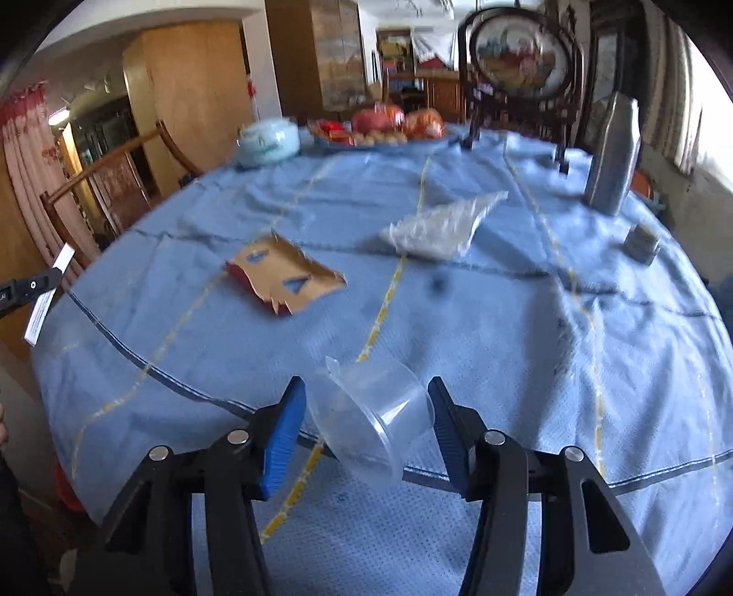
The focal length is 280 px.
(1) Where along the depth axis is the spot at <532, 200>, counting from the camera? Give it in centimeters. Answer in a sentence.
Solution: The spot at <532, 200> appears at a camera distance of 30.8 centimeters.
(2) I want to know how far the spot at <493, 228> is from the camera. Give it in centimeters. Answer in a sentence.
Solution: Along the camera's viewing axis, the spot at <493, 228> is 24.3 centimeters out.
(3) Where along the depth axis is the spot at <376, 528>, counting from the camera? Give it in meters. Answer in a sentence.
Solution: Along the camera's viewing axis, the spot at <376, 528> is 0.098 meters out.
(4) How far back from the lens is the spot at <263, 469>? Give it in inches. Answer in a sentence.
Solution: Looking through the camera, the spot at <263, 469> is about 2.4 inches away.
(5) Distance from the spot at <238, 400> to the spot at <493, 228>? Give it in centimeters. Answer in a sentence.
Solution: In the real scene, the spot at <493, 228> and the spot at <238, 400> are separated by 25.4 centimeters, point to point.
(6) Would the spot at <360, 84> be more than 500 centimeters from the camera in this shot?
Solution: no
